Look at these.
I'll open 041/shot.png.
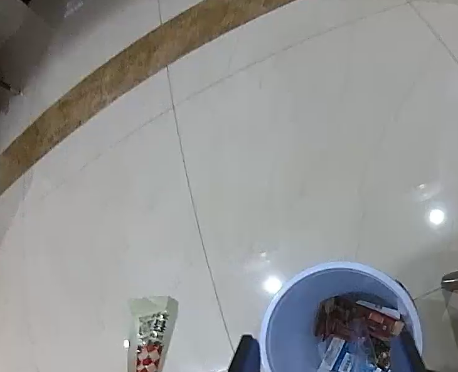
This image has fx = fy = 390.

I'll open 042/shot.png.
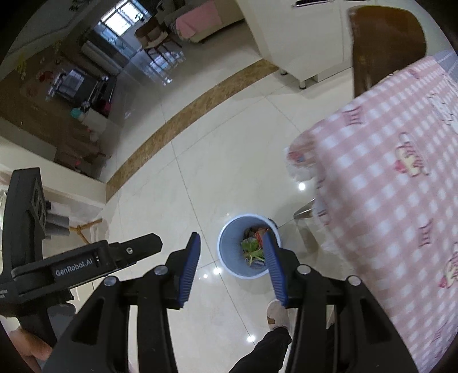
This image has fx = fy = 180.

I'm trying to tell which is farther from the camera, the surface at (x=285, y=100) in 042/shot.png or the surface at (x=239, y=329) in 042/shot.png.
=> the surface at (x=285, y=100) in 042/shot.png
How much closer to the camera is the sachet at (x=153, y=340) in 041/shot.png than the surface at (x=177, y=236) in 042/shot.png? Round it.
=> 34 inches
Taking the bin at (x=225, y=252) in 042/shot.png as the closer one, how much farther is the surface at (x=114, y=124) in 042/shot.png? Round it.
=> approximately 56 inches
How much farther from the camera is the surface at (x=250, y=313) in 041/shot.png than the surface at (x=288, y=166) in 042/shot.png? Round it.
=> 19 inches
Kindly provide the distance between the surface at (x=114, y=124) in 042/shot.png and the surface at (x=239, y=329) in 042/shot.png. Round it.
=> approximately 112 inches
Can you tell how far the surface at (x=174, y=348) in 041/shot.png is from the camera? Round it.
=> approximately 34 inches
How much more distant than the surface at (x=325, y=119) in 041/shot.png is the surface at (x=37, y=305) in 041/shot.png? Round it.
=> approximately 10 inches
